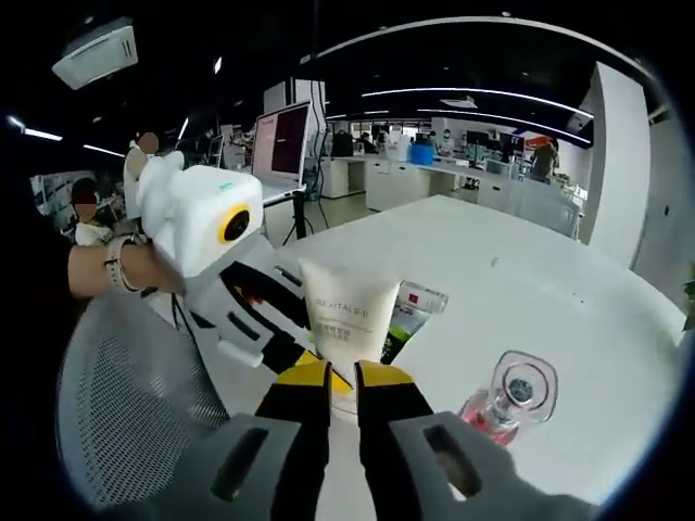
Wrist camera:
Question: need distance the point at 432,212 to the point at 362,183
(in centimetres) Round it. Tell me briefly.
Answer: 337 cm or so.

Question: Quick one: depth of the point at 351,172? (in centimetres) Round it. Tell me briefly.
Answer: I'd estimate 385 cm.

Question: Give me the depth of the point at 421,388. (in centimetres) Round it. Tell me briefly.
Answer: It's roughly 23 cm from the lens.

